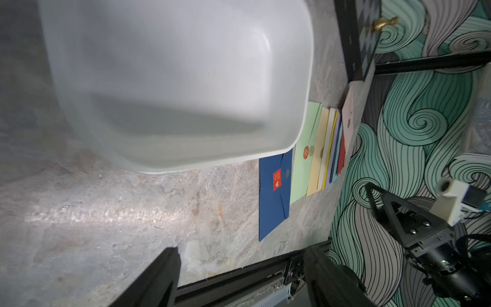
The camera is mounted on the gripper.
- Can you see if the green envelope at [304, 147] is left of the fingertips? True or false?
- False.
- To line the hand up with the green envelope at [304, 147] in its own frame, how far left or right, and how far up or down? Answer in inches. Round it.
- Right: 6 in, then down: 3 in.
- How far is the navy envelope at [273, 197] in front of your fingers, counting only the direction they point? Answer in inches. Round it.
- Around 8 in.
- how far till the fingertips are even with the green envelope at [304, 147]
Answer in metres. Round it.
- Around 0.30 m.
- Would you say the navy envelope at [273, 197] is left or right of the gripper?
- Right.
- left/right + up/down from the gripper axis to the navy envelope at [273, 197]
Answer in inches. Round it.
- Right: 2 in, then down: 5 in.
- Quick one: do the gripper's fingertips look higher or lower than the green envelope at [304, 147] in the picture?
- Lower.
